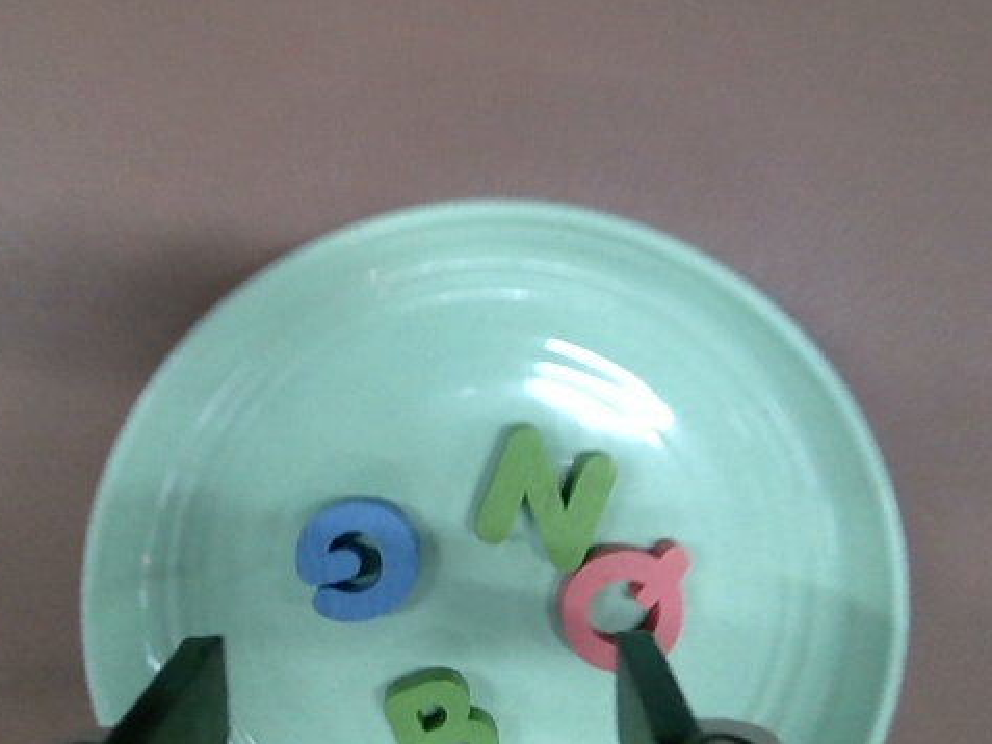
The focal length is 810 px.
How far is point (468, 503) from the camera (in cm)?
21.3
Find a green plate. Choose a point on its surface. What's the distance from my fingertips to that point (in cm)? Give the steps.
Where the fingertips would meet: pixel (420, 659), depth ≈ 16.4 cm
Green plate: pixel (369, 368), depth ≈ 20.8 cm
Ahead = object depth - fingertip depth = 20.8 - 16.4 = 4.4 cm
Right of the fingertips ≈ -1.6 cm
Down from the fingertips ≈ -5.9 cm
Distance = √(ahead² + right² + down²) = √(4.4² + (-1.6)² + (-5.9)²) = 7.5 cm
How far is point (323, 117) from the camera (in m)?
0.211
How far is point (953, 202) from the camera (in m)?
0.214
